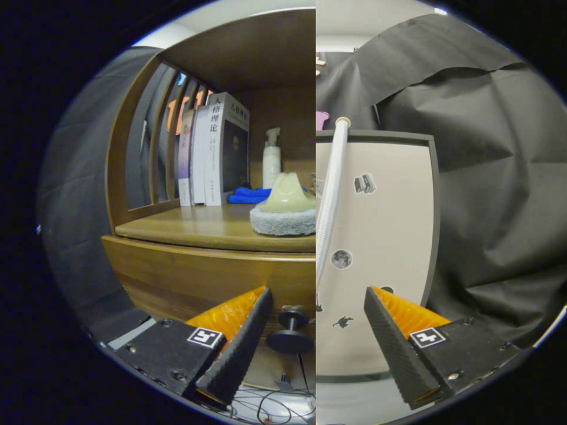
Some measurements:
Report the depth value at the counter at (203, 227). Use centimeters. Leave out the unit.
19.2
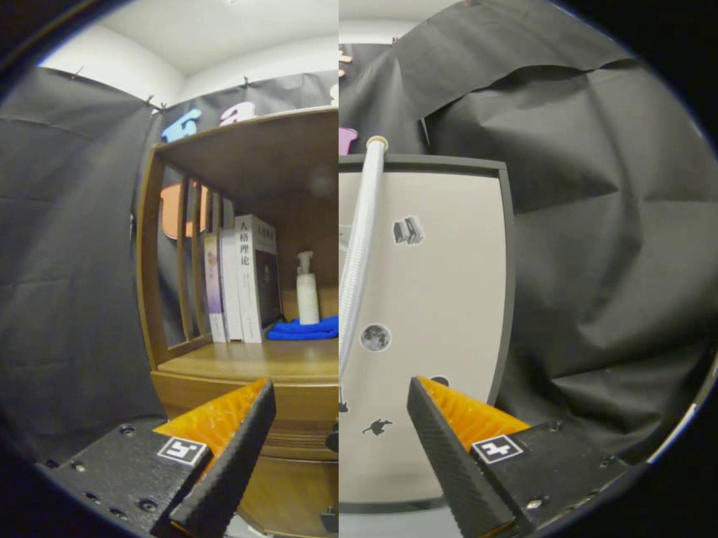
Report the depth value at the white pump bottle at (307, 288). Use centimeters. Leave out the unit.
57.8
